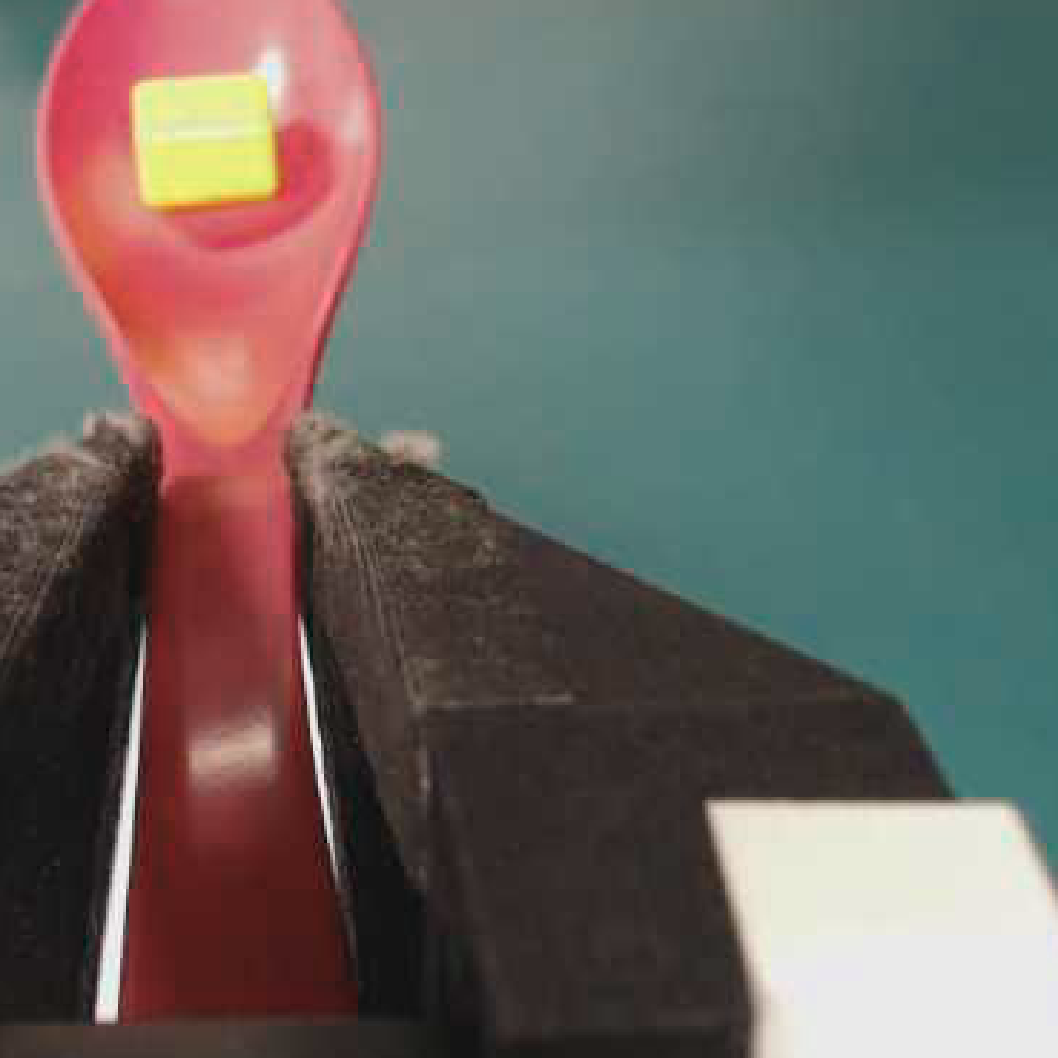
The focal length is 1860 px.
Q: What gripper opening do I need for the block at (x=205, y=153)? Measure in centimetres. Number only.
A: 1.5
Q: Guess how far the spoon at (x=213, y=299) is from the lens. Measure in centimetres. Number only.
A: 19.7
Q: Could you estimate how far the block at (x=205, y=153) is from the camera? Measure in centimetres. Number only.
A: 20.3
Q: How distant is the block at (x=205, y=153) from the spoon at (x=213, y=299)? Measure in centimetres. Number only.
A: 1.7
